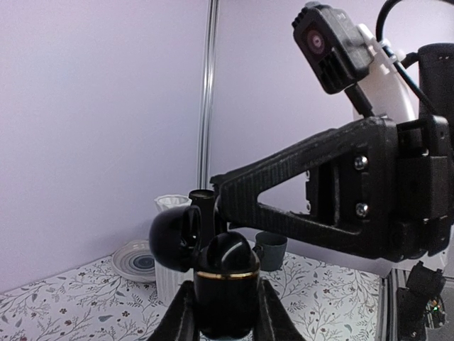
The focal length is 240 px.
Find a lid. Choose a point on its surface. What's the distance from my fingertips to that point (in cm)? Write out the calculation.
Where the fingertips would meet: pixel (225, 290), depth ≈ 9.4 cm
Lid: pixel (174, 238), depth ≈ 8.6 cm
Forward = object depth − fingertip depth = 8.6 − 9.4 = -0.8 cm
Right of the fingertips ≈ -1.9 cm
Down from the fingertips ≈ -2.6 cm
Distance = √(forward² + right² + down²) = √((-0.8)² + (-1.9)² + (-2.6)²) = 3.3 cm
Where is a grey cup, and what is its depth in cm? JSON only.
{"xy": [271, 251], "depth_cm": 60.2}
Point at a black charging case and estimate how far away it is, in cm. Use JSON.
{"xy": [228, 302], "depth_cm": 6.8}
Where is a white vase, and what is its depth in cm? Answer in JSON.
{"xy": [169, 284], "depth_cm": 44.4}
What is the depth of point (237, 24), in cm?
78.7
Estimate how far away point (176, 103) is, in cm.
78.7
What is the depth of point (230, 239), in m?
0.078
